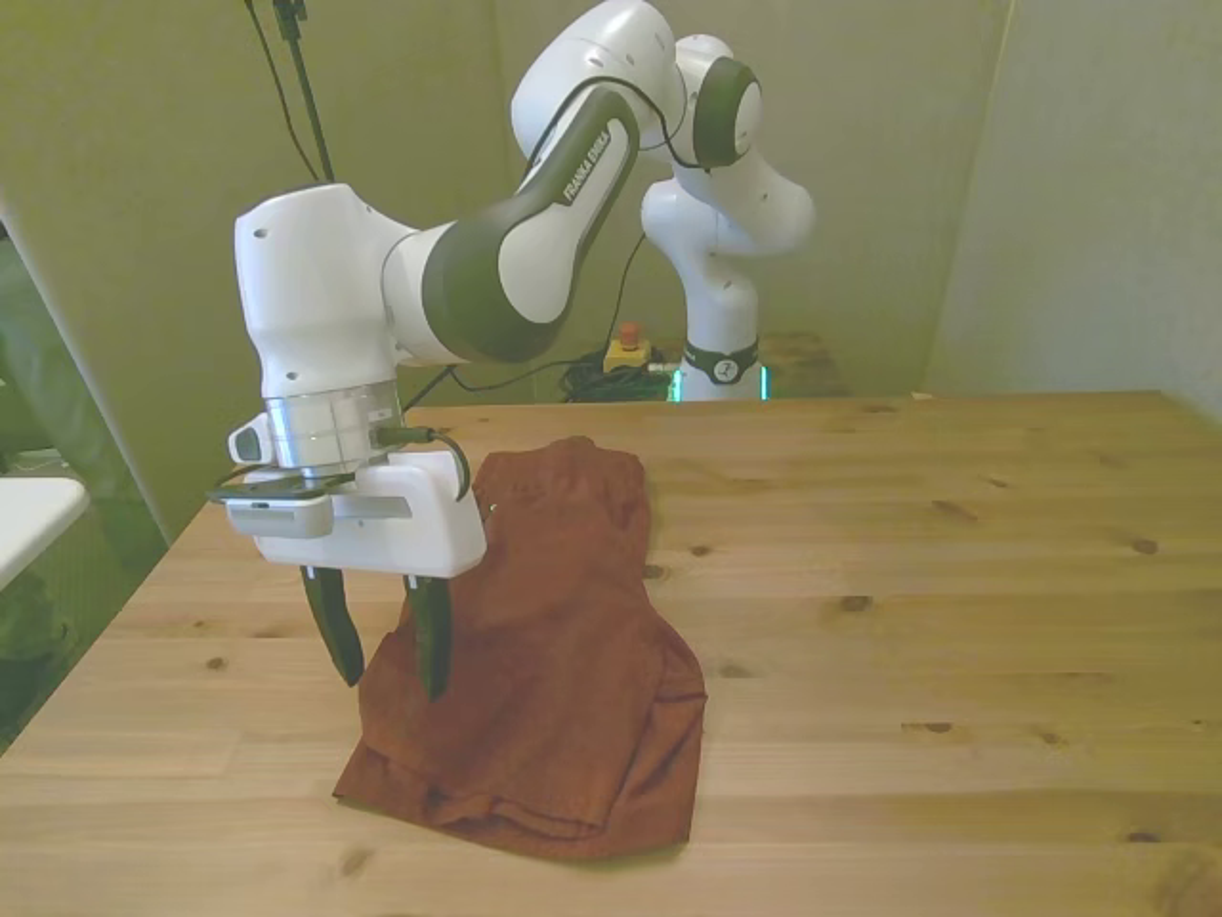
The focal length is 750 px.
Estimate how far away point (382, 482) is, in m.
0.481
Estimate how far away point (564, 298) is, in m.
0.496
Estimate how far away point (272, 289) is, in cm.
45.4
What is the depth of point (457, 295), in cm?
45.8
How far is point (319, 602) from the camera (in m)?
0.556
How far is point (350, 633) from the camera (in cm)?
57.2
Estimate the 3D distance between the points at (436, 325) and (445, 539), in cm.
13.9
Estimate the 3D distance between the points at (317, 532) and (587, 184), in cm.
31.1
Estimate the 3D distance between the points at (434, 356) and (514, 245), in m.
0.109
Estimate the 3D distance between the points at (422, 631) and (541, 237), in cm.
27.3
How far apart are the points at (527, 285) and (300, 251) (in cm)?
13.8
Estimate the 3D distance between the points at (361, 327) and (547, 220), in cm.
13.9
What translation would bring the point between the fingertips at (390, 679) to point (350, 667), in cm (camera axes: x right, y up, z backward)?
-3.6, 0.3, -1.8
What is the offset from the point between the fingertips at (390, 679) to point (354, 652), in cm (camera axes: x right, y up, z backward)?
-3.4, 1.4, -2.2
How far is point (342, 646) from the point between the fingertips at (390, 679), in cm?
4.7
